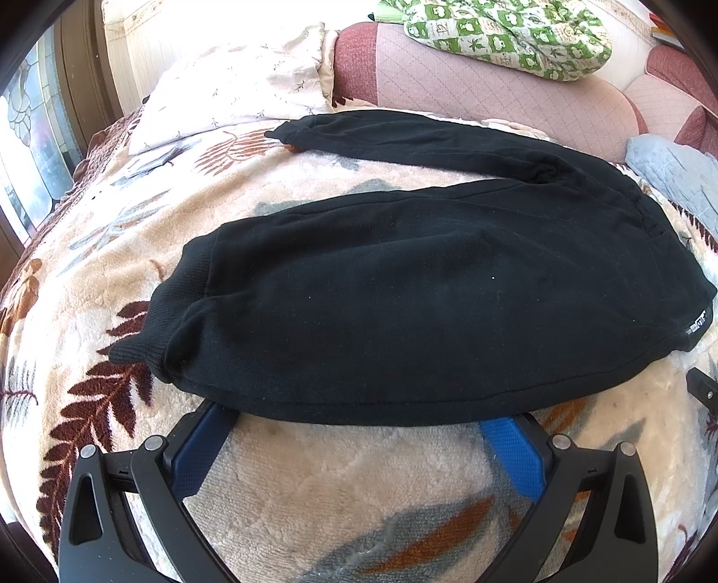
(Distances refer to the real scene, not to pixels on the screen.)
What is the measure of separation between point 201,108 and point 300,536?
1.716 ft

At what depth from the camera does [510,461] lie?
0.231 ft

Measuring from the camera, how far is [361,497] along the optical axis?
8.0 cm

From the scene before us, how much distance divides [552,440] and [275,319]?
0.374 ft

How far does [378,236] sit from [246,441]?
0.13 metres

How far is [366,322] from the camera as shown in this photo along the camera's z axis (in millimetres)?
117

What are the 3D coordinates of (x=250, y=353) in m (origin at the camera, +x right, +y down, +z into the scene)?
(-0.041, 0.019, 0.098)

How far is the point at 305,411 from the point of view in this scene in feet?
0.29

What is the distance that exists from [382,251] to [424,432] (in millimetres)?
91

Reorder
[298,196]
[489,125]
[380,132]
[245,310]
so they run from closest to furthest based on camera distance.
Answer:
[245,310]
[298,196]
[380,132]
[489,125]

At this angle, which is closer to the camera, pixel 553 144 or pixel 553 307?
pixel 553 307

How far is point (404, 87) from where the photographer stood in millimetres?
385

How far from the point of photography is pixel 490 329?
11.2cm

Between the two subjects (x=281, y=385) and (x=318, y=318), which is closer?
(x=281, y=385)

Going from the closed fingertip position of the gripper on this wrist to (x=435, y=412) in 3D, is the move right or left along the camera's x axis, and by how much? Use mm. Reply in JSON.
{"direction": "right", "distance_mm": 27}

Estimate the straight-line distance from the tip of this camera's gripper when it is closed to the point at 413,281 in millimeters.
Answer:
52

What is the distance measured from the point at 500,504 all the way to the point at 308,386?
0.283 feet

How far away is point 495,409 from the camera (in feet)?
0.28

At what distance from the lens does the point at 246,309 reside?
117 mm

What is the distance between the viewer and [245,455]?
88mm

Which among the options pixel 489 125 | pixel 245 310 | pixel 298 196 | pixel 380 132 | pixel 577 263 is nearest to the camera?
pixel 245 310

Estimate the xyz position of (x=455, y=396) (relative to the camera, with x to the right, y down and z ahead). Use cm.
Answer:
(3.5, 3.4, 9.0)

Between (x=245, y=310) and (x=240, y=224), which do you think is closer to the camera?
(x=245, y=310)

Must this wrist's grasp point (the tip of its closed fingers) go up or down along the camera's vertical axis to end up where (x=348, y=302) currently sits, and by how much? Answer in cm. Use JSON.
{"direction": "up", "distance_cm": 3.5}

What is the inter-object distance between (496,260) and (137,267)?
227mm

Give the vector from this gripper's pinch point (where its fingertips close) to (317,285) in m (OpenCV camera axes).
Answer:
(-0.019, -0.043, 0.001)

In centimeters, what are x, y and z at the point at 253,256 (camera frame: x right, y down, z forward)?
(-5.5, -2.4, 13.8)
